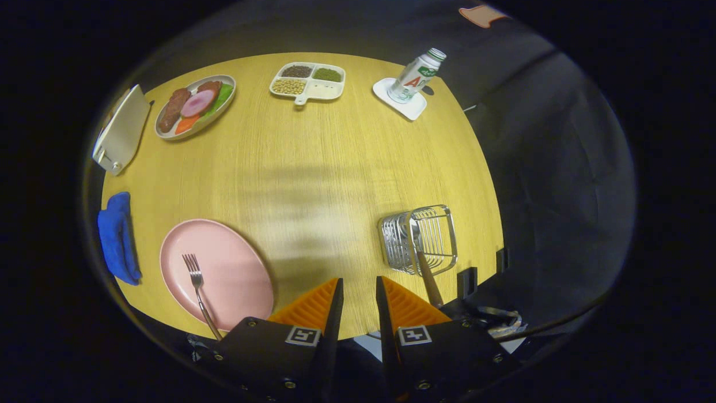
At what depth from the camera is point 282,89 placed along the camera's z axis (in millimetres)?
305

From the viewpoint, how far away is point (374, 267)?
0.301 metres

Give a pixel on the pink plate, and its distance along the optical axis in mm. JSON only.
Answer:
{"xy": [237, 263], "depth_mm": 223}

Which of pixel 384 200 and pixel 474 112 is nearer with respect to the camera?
pixel 384 200

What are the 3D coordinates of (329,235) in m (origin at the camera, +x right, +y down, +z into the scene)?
(-0.045, 0.061, 0.290)

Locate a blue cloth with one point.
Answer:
[117,237]

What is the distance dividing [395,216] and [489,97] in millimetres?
811

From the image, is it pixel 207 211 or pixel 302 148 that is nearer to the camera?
pixel 207 211

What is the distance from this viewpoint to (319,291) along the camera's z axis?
115 mm

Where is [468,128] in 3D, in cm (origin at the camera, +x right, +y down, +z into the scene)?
(36.4, -28.2, 51.0)

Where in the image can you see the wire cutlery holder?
(419, 238)

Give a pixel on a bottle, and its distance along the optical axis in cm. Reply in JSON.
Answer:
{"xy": [416, 77], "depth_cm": 31.4}

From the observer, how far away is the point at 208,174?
243 mm

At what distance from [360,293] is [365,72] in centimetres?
61.5

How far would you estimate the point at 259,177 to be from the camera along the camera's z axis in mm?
274

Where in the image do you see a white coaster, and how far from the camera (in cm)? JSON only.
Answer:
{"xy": [406, 109], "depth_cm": 41.1}

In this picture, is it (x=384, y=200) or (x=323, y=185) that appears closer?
(x=323, y=185)

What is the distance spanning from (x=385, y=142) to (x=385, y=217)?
18.6cm

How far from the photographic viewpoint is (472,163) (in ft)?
1.525

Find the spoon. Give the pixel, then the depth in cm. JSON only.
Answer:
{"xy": [423, 262], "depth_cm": 22.1}

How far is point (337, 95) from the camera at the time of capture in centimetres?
34.3

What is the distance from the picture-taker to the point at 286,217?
0.900 feet

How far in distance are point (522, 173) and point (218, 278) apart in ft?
3.256
